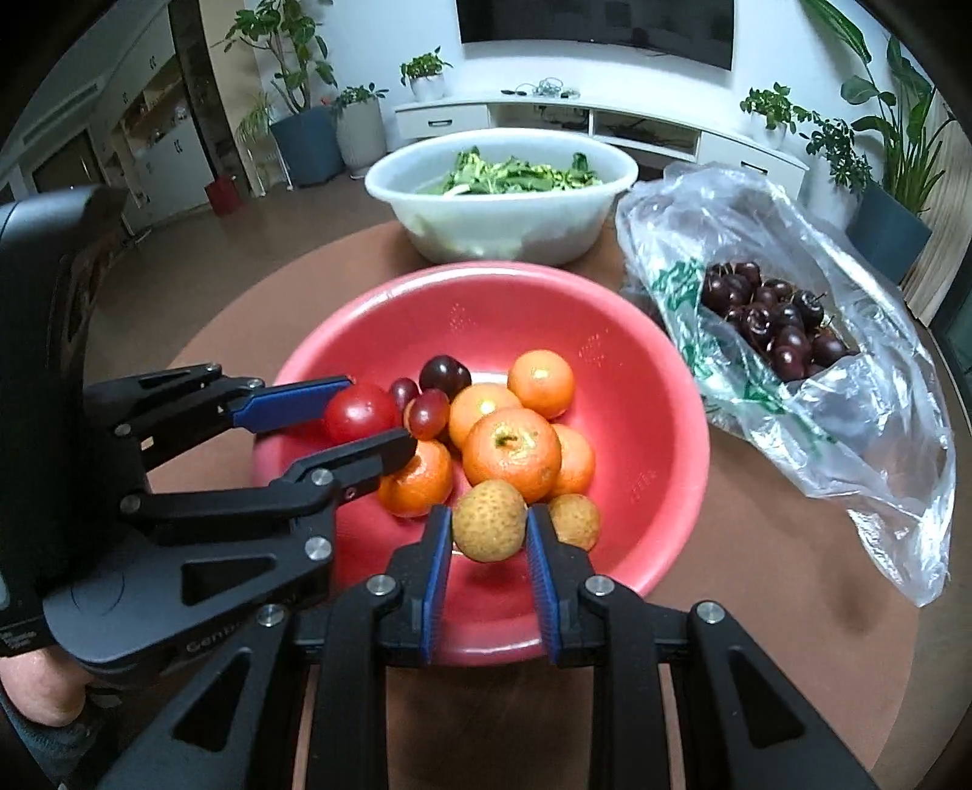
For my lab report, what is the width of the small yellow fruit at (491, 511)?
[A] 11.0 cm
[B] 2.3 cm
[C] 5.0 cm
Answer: [B]
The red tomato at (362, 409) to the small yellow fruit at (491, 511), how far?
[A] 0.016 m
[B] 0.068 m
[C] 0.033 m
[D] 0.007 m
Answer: [B]
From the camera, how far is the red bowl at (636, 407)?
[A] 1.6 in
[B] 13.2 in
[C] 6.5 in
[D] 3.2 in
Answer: [C]
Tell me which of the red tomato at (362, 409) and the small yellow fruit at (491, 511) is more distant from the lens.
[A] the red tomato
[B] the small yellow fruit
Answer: [A]
